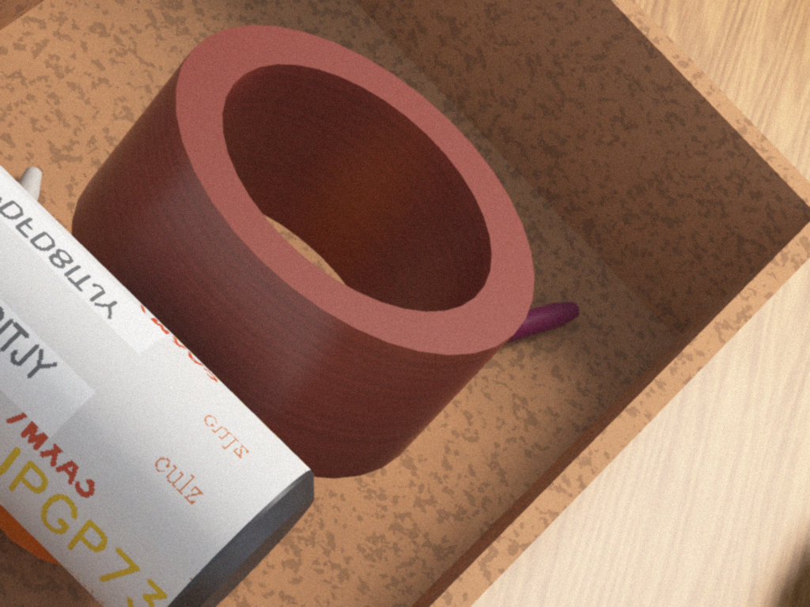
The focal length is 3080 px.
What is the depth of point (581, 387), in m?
0.860
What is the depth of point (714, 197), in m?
0.850
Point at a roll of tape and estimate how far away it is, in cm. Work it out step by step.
Position in the image: (349, 204)
Edge pixels: (165, 83), (467, 383)
Apparent size = √((467 − 165)² + (383 − 83)²) = 426 px
Physical size ≈ 9.9 cm
Distance from the camera = focal length × physical size ÷ apparent size = 3080 × 9.9 ÷ 426 = 71.6 cm
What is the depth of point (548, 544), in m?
0.832
